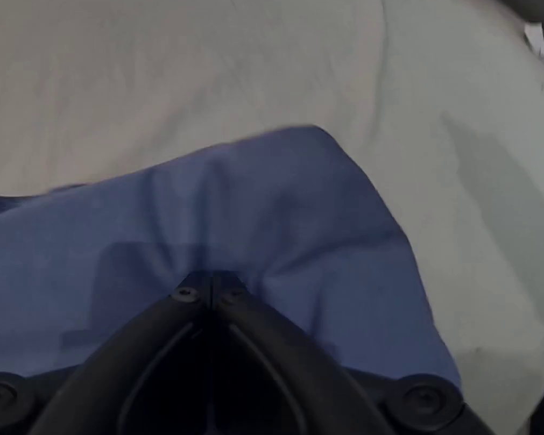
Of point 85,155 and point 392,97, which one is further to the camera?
point 392,97

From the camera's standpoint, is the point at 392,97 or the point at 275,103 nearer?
the point at 275,103

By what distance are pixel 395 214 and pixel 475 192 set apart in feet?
0.297

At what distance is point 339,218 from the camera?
0.593 ft

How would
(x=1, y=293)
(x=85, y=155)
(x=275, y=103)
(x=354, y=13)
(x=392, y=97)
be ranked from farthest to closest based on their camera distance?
(x=354, y=13)
(x=392, y=97)
(x=275, y=103)
(x=85, y=155)
(x=1, y=293)

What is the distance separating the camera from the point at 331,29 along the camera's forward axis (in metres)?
0.278

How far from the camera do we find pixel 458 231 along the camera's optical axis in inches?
7.97

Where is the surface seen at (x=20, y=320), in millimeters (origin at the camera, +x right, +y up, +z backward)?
(-129, -66, -124)

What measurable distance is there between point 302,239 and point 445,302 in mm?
106

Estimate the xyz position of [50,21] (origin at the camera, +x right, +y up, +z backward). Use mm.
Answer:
(-228, 196, -211)

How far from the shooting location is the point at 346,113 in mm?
226

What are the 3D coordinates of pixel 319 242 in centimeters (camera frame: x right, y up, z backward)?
(2.6, -1.4, -17.3)

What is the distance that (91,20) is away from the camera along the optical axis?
0.221 m

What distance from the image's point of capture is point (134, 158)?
0.173 m

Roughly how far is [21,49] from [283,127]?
10.29 inches

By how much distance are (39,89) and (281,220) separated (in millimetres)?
211

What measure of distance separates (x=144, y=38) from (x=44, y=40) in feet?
0.350

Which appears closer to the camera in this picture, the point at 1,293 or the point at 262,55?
the point at 1,293

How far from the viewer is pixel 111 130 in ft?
0.581

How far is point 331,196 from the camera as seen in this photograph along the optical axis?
0.184m

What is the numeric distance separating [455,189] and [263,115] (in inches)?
6.33

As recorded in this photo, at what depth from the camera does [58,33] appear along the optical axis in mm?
206

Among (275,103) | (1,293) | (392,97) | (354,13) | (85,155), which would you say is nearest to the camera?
(1,293)
